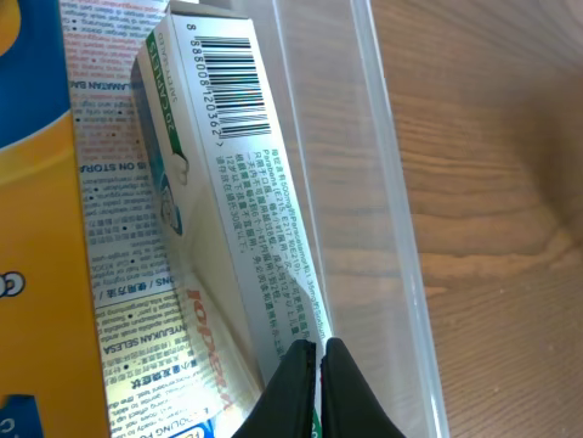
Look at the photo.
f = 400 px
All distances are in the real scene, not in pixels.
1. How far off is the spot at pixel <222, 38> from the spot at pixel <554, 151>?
~36.0cm
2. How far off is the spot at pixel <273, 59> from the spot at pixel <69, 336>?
~16.4cm
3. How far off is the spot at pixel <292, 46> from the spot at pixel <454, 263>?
~16.8cm
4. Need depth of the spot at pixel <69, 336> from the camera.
~8.3cm
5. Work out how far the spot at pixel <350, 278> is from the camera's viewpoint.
~21.0cm
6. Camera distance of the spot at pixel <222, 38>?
~10.3cm
